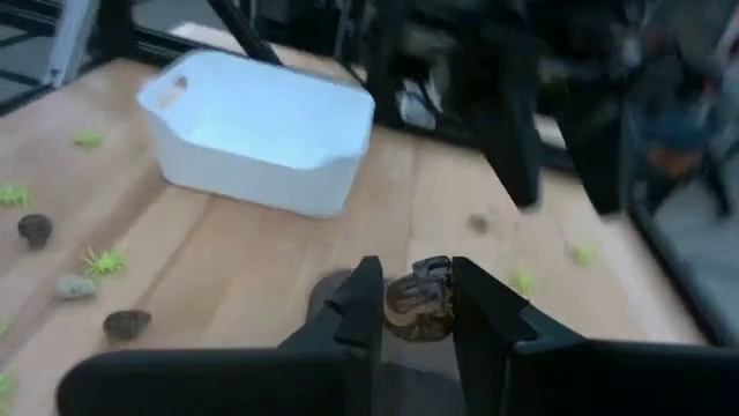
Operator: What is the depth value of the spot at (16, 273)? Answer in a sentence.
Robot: The spot at (16, 273) appears at a camera distance of 257 mm.
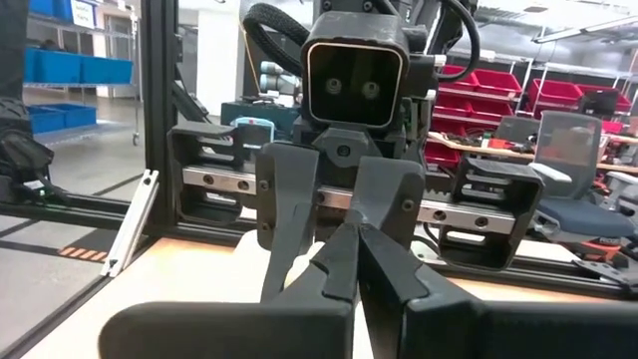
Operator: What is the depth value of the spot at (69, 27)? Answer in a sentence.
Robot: The spot at (69, 27) appears at a camera distance of 3264 mm.
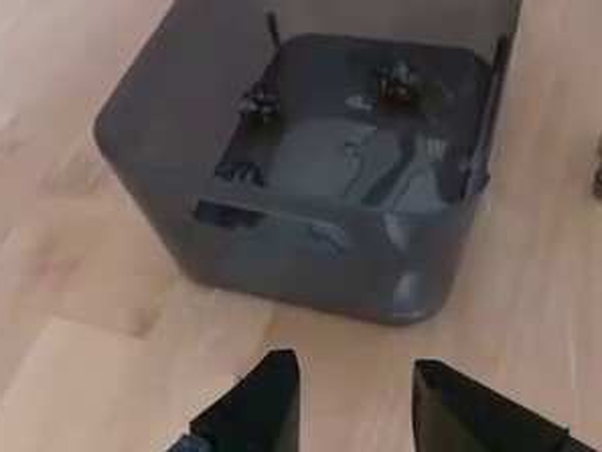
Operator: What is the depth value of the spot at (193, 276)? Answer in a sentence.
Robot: The spot at (193, 276) appears at a camera distance of 283 mm.
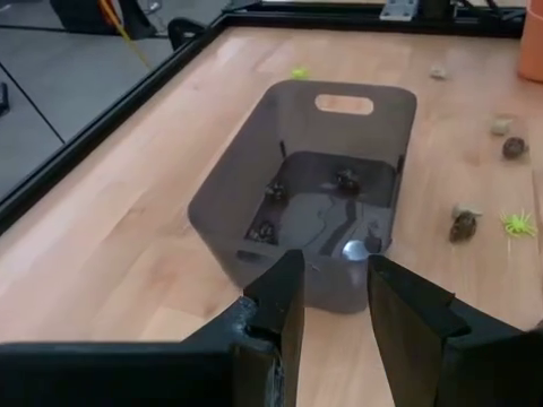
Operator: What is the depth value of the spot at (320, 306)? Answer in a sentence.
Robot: The spot at (320, 306) appears at a camera distance of 274 mm.
